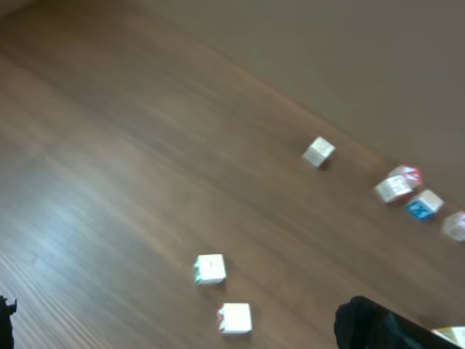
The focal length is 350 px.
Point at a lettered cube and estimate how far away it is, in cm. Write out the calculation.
Pixel: (462, 227)
Opposite edges: (462, 211), (462, 240)
Size in pixels = 240 − 211 = 29 px
True size ≈ 4.4 cm
Depth = focal length × true size / size in pixels = 350 × 4.4 / 29 = 53.1 cm
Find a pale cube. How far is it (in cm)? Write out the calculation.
Pixel: (235, 319)
Opposite edges: (218, 319), (251, 319)
Size in pixels = 251 − 218 = 33 px
True size ≈ 3.8 cm
Depth = focal length × true size / size in pixels = 350 × 3.8 / 33 = 40.3 cm
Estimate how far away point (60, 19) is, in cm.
63.4
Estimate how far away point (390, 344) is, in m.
0.077
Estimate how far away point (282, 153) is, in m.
0.562
